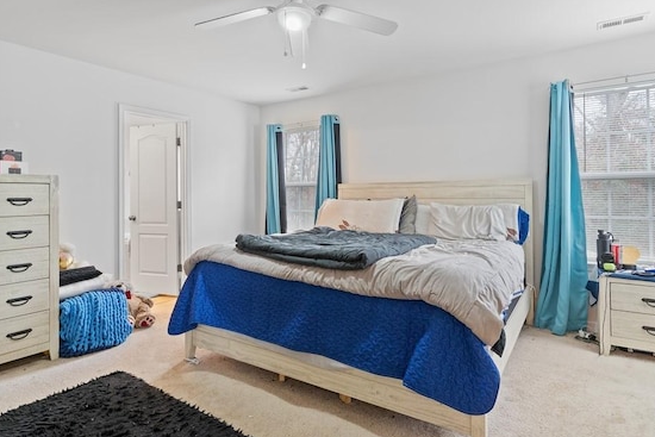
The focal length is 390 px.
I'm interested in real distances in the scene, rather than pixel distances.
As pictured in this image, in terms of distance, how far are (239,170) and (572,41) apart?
364 cm

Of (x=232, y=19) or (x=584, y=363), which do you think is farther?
(x=584, y=363)

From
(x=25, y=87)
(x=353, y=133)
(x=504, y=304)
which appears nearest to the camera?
(x=504, y=304)

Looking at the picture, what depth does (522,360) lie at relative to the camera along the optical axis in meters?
2.59

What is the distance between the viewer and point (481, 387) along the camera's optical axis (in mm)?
1491

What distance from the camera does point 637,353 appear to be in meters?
2.70

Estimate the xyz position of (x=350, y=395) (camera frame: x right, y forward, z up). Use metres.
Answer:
(0.11, 1.90, -0.86)

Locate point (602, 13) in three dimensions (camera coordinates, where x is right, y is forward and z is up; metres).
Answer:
(1.81, 2.55, 1.35)

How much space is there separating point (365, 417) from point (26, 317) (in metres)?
2.21

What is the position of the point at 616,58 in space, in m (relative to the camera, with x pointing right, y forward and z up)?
(2.24, 3.02, 1.24)

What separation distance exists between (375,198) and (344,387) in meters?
2.40

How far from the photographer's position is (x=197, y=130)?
4328 mm

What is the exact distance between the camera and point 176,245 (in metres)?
4.27

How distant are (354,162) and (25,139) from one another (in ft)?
9.88

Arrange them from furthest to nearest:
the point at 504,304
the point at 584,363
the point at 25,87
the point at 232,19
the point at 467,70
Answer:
the point at 467,70 > the point at 25,87 > the point at 584,363 > the point at 232,19 > the point at 504,304

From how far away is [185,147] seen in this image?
166 inches

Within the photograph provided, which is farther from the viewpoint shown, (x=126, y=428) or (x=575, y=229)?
(x=575, y=229)

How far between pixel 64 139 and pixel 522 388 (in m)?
3.85

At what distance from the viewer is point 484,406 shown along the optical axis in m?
1.48

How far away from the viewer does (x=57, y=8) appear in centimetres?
238

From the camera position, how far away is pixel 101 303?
2823 millimetres

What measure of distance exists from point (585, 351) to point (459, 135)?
205 cm

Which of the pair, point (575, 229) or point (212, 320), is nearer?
point (212, 320)
